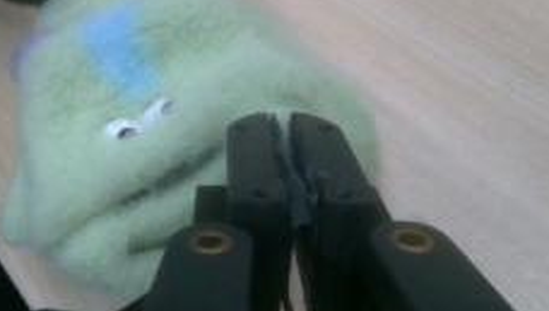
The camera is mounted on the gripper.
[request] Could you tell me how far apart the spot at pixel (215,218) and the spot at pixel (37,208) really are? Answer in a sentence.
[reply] The Euclidean distance from the spot at pixel (215,218) to the spot at pixel (37,208) measures 1.8in.
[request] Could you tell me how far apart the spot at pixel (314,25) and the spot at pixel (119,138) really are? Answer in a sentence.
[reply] The Euclidean distance from the spot at pixel (314,25) to the spot at pixel (119,138) measures 3.7in.
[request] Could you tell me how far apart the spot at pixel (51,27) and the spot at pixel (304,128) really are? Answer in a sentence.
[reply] The Euclidean distance from the spot at pixel (51,27) to the spot at pixel (304,128) measures 3.3in.
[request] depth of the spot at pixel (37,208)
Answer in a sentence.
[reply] The spot at pixel (37,208) has a depth from the camera of 4.0in.
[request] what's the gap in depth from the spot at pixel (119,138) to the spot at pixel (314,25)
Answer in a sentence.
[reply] The range offset of the spot at pixel (314,25) beyond the spot at pixel (119,138) is 2.8in.
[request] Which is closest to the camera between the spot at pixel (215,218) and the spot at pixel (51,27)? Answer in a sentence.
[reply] From the camera's viewpoint, the closer of the spot at pixel (215,218) and the spot at pixel (51,27) is the spot at pixel (215,218).
